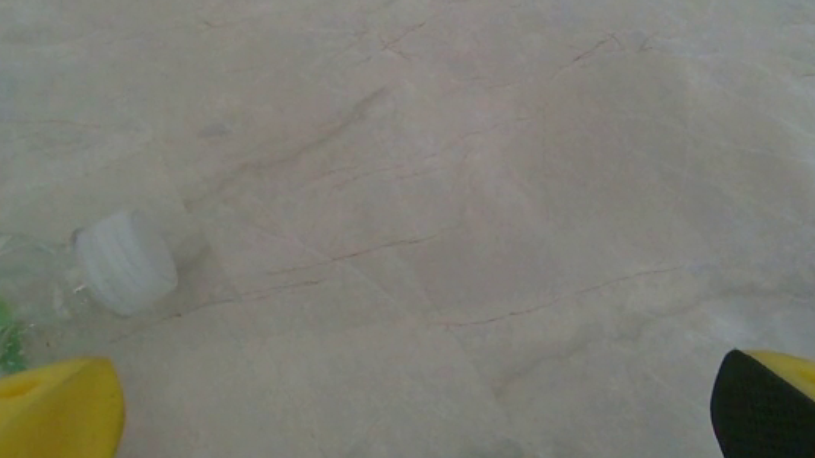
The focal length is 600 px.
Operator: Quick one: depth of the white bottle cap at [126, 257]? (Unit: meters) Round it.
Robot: 0.18 m
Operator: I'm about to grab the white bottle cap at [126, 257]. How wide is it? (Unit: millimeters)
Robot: 26 mm
